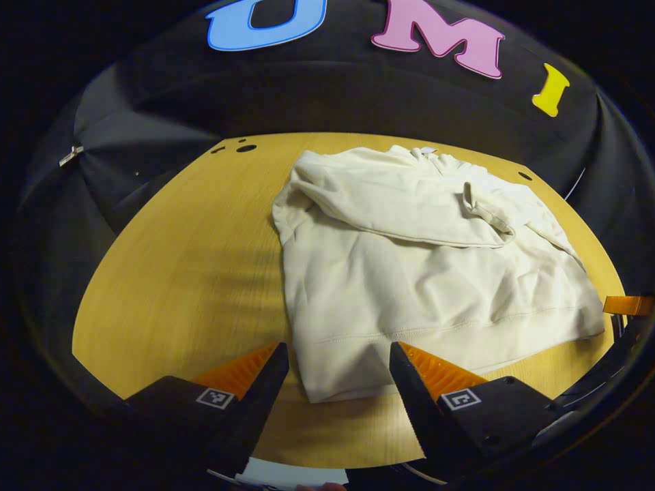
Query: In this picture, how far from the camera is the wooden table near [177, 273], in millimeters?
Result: 219 mm
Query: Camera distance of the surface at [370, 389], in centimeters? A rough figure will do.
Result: 13 cm
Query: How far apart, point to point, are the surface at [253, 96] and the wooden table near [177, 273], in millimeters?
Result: 526 mm
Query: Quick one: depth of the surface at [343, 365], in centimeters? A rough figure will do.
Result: 14 cm
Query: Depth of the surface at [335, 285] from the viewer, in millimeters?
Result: 195 mm
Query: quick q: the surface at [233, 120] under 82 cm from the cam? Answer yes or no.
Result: yes
